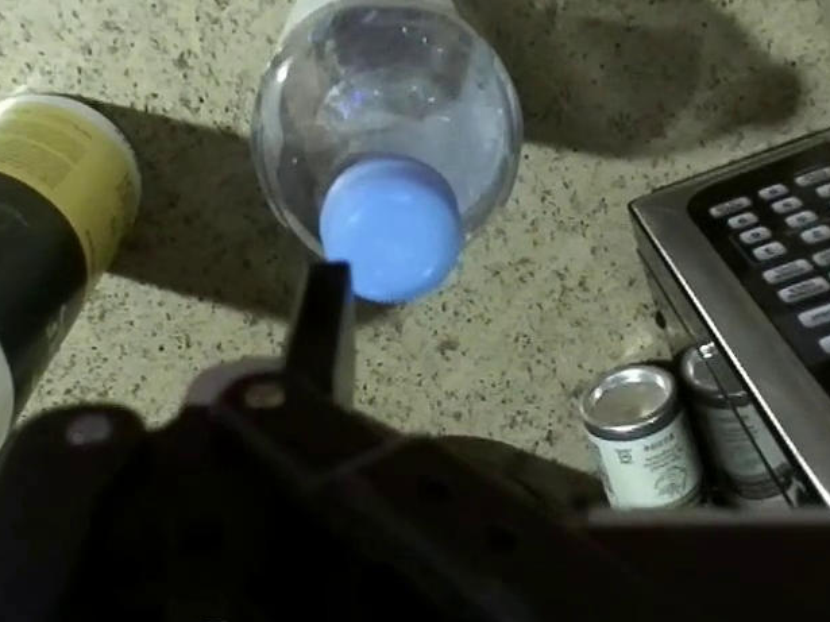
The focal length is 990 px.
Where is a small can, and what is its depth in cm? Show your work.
Position in the image: (645, 463)
Edge pixels: (594, 456), (688, 427)
Size in pixels = √((688 - 594)² + (456 - 427)²) = 98 px
Real size ≈ 4.9 cm
Depth = focal length · real size / size in pixels = 990 · 4.9 / 98 = 49.5 cm
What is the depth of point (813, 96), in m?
0.48
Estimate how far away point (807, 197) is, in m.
0.40
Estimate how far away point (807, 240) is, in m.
0.37
